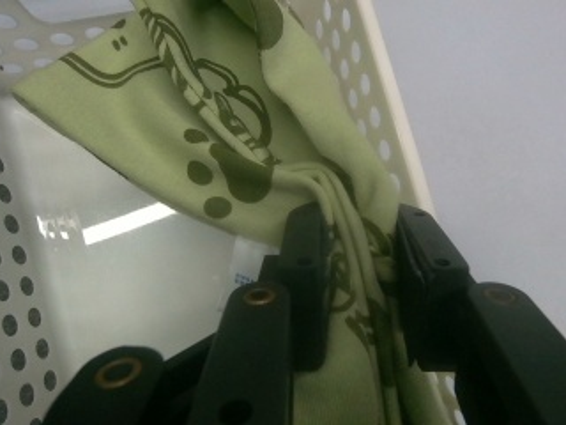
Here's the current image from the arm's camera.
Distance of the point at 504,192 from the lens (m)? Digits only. 0.228
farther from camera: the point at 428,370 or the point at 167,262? point at 167,262
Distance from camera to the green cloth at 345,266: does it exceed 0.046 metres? yes
